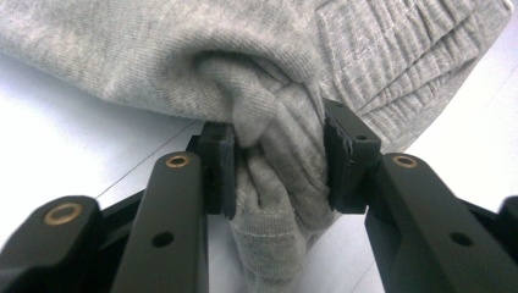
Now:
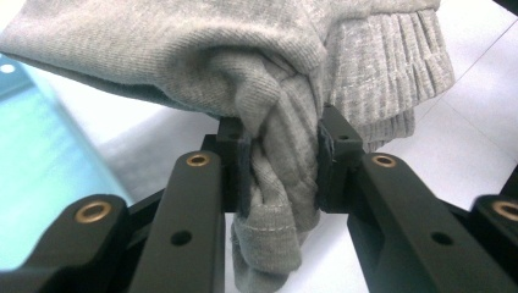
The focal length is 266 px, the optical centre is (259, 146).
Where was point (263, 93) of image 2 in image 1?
moved
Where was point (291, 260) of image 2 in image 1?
moved
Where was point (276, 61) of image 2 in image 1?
moved
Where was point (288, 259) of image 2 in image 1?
moved
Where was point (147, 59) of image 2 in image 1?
moved
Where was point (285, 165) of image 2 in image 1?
moved
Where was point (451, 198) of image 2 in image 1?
out of view
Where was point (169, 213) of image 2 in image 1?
on the gripper
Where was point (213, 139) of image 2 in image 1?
on the gripper
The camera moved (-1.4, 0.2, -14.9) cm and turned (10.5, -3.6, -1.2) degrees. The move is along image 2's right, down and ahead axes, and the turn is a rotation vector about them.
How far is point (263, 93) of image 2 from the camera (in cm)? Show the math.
Match in image 1: it moved, so can't triangulate
Estimated depth ~ 8.7 cm
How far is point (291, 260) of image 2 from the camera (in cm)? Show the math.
Match in image 1: it moved, so can't triangulate
Estimated depth ~ 9.5 cm
